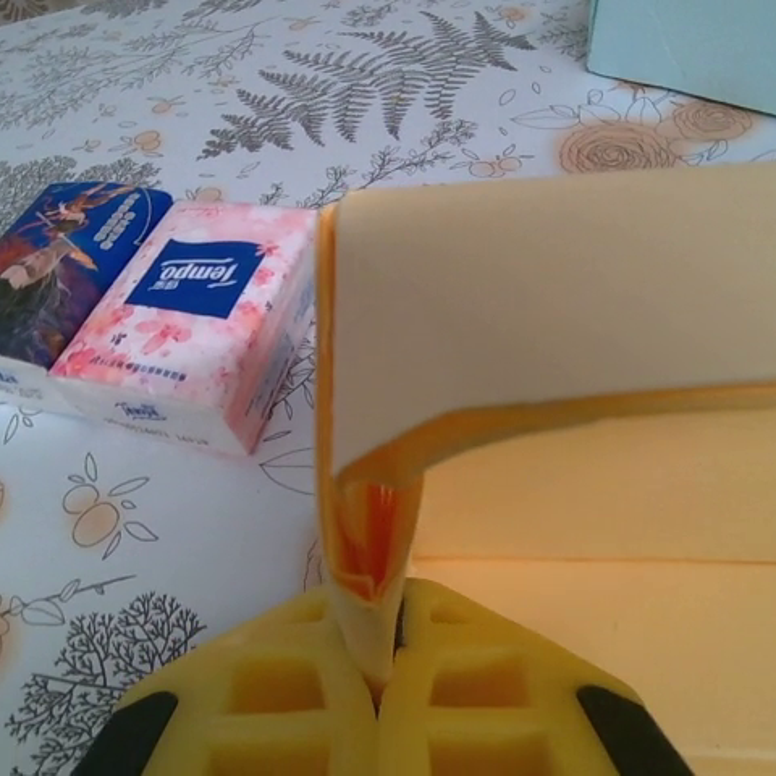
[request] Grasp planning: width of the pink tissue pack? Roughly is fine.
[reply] 5 cm
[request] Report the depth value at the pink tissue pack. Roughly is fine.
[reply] 16 cm
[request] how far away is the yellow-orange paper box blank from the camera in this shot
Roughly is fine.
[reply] 5 cm
